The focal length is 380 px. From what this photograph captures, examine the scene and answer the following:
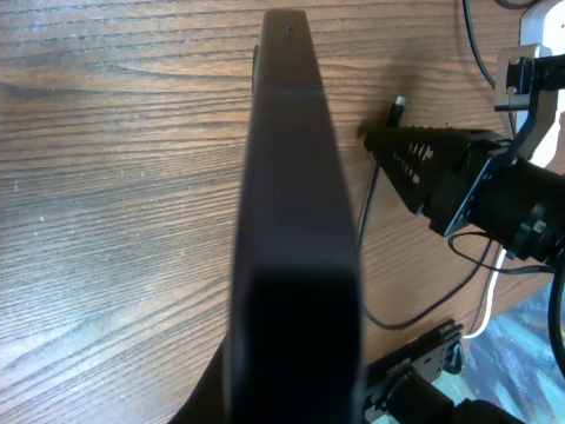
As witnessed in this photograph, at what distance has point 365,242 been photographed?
1.328 feet

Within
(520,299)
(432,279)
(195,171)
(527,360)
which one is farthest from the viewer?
(527,360)

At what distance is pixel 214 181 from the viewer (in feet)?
0.910

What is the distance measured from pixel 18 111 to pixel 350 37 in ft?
0.781

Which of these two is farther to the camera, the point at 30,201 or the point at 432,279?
the point at 432,279

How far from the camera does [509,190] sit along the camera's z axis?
0.263 m

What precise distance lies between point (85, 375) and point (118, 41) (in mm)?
229

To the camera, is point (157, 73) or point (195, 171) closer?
point (157, 73)

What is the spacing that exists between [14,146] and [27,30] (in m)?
0.061

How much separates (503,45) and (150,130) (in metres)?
0.395

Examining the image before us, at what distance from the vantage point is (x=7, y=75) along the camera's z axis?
0.185 meters

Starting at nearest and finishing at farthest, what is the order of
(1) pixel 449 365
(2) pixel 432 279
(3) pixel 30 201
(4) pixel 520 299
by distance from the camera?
(3) pixel 30 201, (2) pixel 432 279, (1) pixel 449 365, (4) pixel 520 299

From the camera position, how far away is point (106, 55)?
0.209 m

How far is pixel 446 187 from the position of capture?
27.5 cm

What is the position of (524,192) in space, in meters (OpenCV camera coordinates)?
(0.157, -0.013, 0.259)

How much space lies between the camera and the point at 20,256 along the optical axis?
0.217m

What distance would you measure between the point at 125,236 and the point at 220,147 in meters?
0.090

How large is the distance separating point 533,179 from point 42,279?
32.2 cm

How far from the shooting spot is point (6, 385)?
0.237 meters

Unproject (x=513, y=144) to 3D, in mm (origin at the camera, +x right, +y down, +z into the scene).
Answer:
(156, -46, 269)

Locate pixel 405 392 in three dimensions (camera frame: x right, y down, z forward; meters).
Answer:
(0.148, 0.219, 0.472)

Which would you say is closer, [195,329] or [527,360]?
[195,329]

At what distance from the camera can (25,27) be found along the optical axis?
7.21 inches
